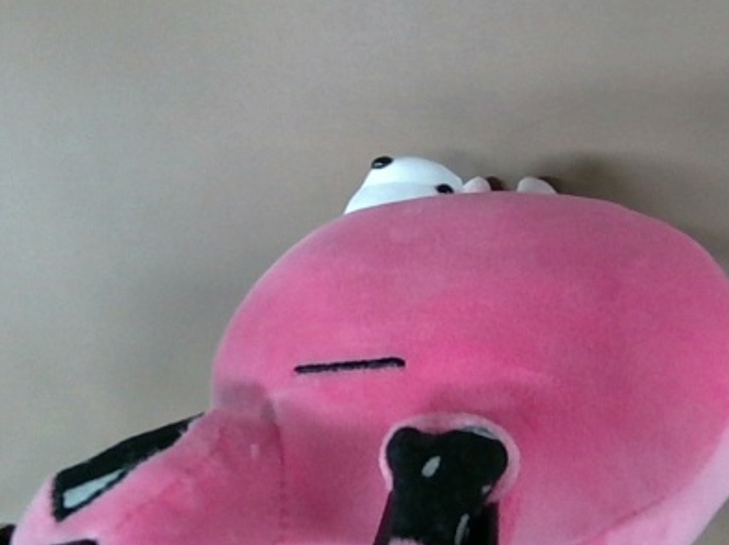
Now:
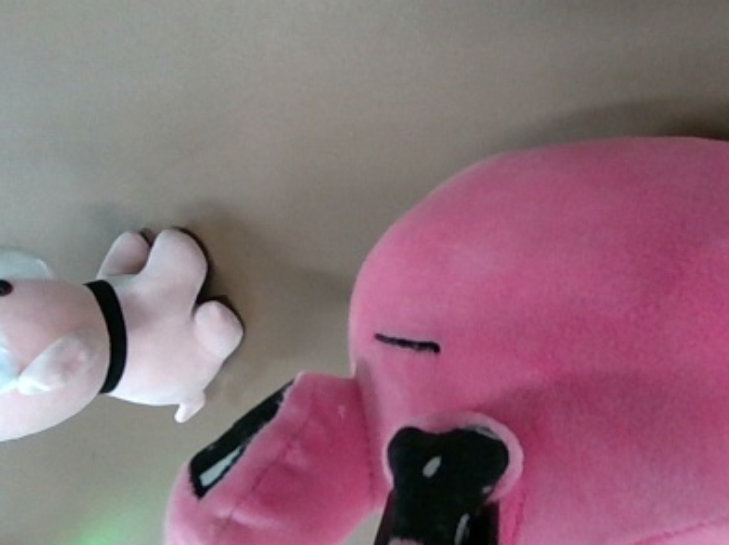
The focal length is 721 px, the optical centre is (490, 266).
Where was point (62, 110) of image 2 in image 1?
[441, 59]
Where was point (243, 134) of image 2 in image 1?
[655, 93]
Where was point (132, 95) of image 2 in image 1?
[534, 50]
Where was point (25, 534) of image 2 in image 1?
hidden
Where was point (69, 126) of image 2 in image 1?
[443, 76]
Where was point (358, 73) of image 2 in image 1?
out of view
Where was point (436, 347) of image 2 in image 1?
moved
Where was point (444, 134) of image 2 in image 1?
out of view
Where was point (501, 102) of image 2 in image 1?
out of view
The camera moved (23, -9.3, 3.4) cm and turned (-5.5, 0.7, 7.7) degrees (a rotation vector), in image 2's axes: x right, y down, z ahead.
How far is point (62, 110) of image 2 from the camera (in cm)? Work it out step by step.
Same point in image 1: (441, 59)
Lens distortion: small
With the camera's turn undone = (441, 59) rotated by (5.5, -0.7, -7.7) degrees = (397, -9)
Disparity in x = 397 - 62 = 335 px
Pixels from centre = 397 - 490 = -93 px
Depth = (focal length * move right - pixels from centre * move ahead) / disparity = (721 * 23 - (-93) * 3.4) / 335 = (16583 - (-316.2)) / 335 = 16899.2 / 335 = 50.4 cm
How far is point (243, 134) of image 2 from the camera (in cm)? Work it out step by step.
Same point in image 1: (655, 93)
Lens distortion: small
With the camera's turn undone = (655, 93) rotated by (5.5, -0.7, -7.7) degrees = (621, -2)
Disparity in x = 621 - 243 = 378 px
Pixels from centre = 621 - 490 = 131 px
Depth = (focal length * move right - pixels from centre * move ahead) / disparity = (721 * 23 - 131 * 3.4) / 378 = (16583 - 445.4) / 378 = 16137.6 / 378 = 42.7 cm
